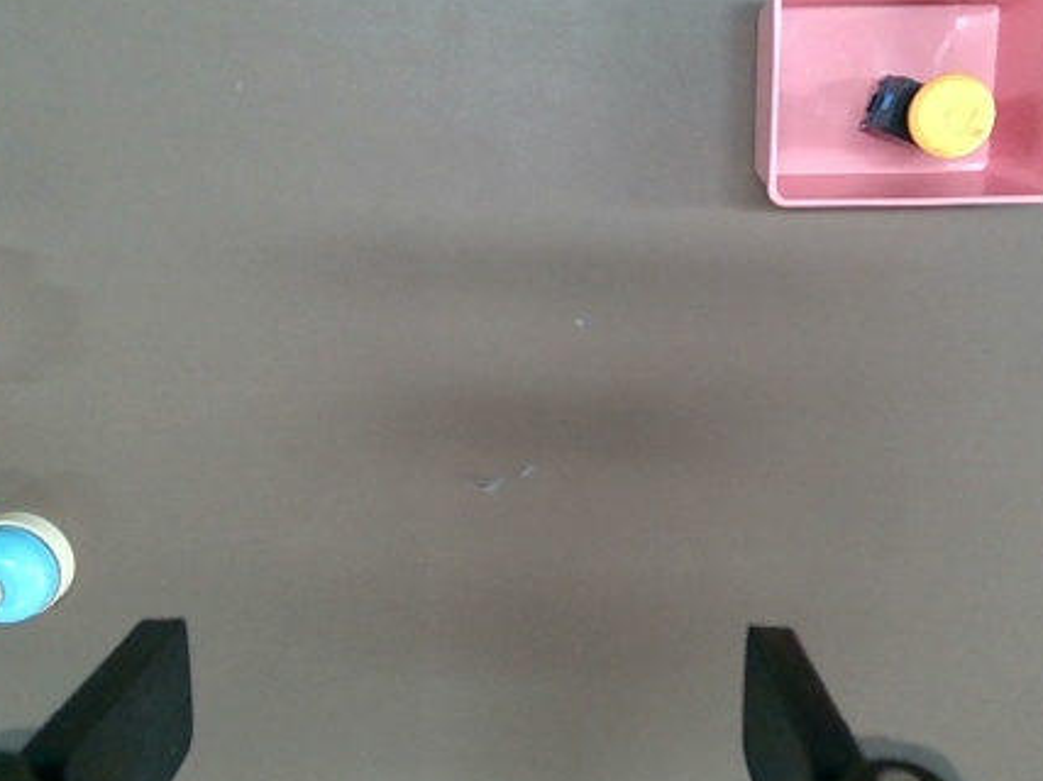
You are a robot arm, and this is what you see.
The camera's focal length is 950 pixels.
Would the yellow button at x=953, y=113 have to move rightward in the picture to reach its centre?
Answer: no
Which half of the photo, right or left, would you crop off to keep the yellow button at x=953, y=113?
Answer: left
